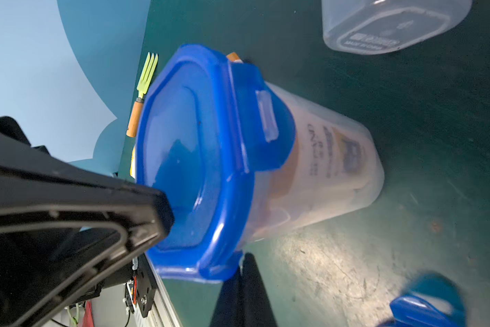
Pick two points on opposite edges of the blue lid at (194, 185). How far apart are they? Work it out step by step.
Real size ≈ 8.5 cm
Opposite edges: (160, 276), (241, 63)
Apparent size = sqrt((241 - 160)^2 + (276 - 63)^2) = 228 px
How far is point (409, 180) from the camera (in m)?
0.15
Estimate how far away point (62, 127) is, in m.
0.61
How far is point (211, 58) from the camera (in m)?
0.08
